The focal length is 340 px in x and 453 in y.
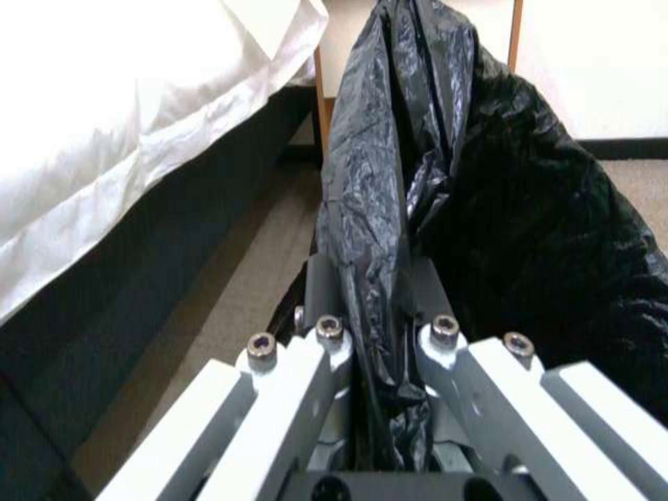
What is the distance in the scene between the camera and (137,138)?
32.2 cm

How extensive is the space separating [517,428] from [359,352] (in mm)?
41

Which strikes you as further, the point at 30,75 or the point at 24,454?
the point at 24,454

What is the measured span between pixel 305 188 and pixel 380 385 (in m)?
1.02

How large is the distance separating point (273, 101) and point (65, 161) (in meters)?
0.51

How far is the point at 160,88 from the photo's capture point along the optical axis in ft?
1.09

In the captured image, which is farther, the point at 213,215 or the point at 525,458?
the point at 213,215

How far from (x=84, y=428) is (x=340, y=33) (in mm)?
622

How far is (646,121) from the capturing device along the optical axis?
0.92m

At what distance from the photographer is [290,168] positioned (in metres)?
1.20

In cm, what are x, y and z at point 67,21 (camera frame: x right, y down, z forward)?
(-20.1, -13.0, 25.9)

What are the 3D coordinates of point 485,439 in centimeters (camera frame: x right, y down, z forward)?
(3.5, 3.3, 7.7)

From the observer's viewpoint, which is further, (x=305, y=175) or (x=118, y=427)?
(x=305, y=175)

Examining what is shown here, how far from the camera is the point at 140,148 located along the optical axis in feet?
1.07

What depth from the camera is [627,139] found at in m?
0.95

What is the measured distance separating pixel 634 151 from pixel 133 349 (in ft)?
4.16

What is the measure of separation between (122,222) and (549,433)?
1.285ft

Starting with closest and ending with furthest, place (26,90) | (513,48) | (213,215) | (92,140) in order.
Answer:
(26,90)
(92,140)
(213,215)
(513,48)

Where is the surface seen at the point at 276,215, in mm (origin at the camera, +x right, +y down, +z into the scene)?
(-158, -73, 1000)

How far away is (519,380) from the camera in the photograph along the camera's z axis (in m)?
0.07

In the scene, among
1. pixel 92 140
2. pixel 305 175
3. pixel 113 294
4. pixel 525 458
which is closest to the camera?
pixel 525 458

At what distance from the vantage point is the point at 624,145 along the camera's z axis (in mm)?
953

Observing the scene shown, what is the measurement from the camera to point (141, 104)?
320mm
